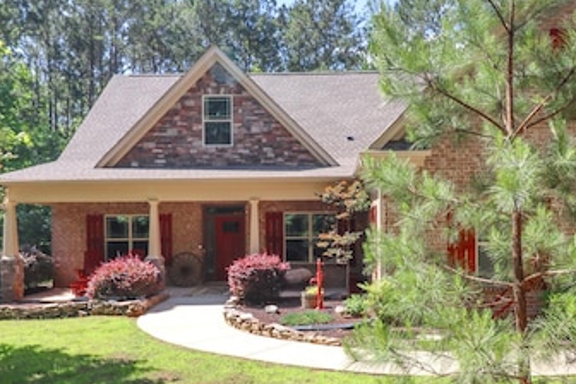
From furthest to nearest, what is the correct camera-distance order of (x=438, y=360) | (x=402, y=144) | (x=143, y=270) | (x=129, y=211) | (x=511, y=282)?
(x=129, y=211)
(x=143, y=270)
(x=402, y=144)
(x=511, y=282)
(x=438, y=360)

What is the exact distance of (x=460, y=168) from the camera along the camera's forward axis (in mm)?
10419

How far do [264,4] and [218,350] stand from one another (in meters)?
47.7

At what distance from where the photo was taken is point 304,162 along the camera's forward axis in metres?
15.8

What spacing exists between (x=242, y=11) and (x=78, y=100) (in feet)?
55.8

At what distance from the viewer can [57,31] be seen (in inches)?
1858

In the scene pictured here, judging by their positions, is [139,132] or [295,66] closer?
[139,132]

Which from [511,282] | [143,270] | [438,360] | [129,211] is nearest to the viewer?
[438,360]

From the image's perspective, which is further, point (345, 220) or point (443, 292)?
point (345, 220)

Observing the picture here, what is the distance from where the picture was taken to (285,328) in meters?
9.81

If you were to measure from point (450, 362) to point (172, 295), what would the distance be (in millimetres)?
12242

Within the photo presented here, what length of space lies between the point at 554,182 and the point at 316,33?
47004 mm

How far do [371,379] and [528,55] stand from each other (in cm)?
467

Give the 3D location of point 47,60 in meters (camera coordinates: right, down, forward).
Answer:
(-20.43, -10.99, 47.64)

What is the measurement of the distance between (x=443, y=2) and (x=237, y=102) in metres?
12.2

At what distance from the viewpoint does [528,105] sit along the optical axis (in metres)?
4.62

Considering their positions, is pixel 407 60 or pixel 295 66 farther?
pixel 295 66

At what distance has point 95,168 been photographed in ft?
51.5

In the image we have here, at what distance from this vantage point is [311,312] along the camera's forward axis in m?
10.6

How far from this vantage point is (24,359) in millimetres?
8728

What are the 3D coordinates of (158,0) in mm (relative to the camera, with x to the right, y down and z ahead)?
(-11226, -16686, 48984)

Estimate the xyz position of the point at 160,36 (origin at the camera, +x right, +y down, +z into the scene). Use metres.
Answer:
(-11.10, -13.53, 48.71)

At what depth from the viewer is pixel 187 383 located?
7.11m
